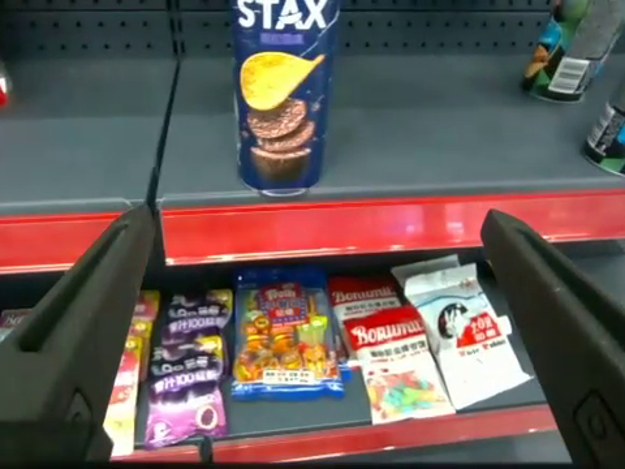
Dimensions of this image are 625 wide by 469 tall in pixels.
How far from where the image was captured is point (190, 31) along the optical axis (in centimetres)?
50.0

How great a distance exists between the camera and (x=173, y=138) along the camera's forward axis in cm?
36.8

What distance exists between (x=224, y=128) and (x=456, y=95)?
248mm

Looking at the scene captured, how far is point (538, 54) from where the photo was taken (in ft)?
1.521

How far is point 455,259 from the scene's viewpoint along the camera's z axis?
816 millimetres

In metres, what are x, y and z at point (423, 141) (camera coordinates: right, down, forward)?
(0.096, -0.080, 0.376)

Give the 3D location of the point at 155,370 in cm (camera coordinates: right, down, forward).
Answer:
(-23.5, 20.5, 62.6)

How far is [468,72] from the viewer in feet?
1.698

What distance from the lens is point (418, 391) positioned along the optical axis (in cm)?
63.8

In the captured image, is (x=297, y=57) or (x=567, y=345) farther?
(x=297, y=57)

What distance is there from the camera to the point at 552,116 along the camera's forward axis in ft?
1.430

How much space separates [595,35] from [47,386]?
1.712 ft

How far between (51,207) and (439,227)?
280 mm

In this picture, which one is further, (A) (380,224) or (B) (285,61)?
(A) (380,224)

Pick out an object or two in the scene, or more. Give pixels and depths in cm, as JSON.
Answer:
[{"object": "blue can", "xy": [283, 97], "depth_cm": 26.1}]

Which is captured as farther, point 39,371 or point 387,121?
point 387,121

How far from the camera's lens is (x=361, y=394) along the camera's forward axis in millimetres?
634

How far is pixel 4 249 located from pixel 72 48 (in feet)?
1.048
